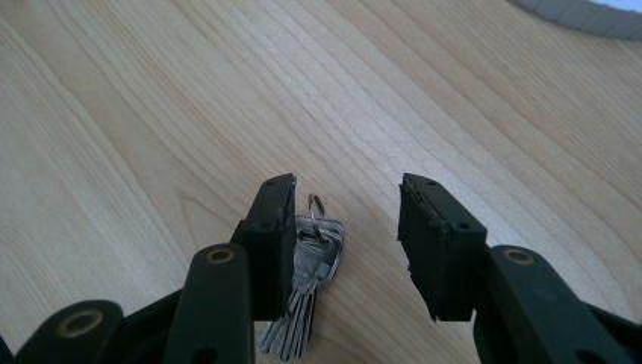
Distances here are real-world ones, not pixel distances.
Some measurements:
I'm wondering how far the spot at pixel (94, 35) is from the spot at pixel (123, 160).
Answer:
6.8 centimeters
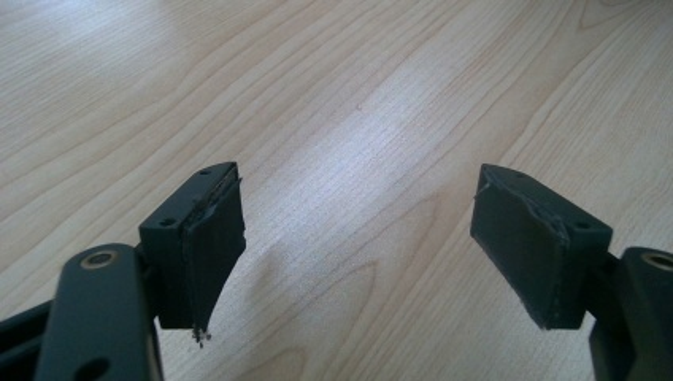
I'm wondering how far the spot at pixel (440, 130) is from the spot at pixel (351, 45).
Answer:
6.6 centimeters
